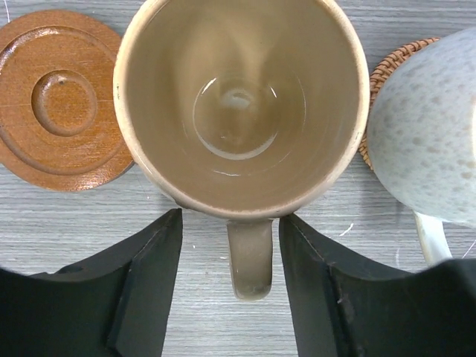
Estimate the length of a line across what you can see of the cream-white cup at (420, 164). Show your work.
True size ≈ 11.0 cm
Opposite edges: (420, 50), (420, 247)
Apparent size = 247 − 50 = 197 px
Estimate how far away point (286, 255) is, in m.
0.130
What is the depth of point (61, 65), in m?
0.177
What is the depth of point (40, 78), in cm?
17.8
